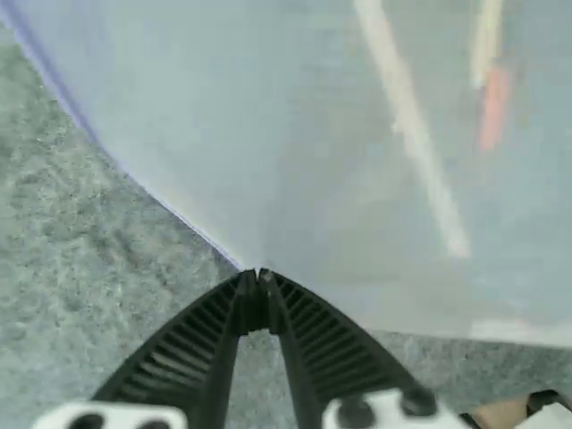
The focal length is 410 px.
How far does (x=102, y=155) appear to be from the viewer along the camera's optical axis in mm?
170

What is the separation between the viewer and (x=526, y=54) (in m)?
0.17

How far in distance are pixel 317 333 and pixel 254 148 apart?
0.330 ft

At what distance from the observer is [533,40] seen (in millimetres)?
165

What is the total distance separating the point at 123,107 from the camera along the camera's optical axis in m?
0.17

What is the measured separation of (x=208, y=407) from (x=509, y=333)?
0.19 meters

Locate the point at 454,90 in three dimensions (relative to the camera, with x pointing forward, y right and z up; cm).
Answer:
(17.6, 7.6, 5.2)

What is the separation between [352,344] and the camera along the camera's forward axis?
94 mm

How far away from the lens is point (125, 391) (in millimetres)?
81

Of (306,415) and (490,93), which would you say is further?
(490,93)

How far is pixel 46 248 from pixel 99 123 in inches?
2.35

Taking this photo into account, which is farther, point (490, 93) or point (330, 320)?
point (490, 93)

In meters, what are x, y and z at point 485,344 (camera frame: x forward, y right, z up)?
(0.213, 0.108, -0.070)

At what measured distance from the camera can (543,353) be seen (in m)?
0.22

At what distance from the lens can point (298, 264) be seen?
0.652ft

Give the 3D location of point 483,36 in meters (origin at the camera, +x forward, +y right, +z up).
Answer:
(0.166, 0.083, 0.071)

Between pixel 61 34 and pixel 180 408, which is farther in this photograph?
pixel 61 34

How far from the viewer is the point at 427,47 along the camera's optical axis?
0.17m

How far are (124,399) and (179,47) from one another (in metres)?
0.13

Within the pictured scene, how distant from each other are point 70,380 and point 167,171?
0.376 feet

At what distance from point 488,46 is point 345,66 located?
0.06 m
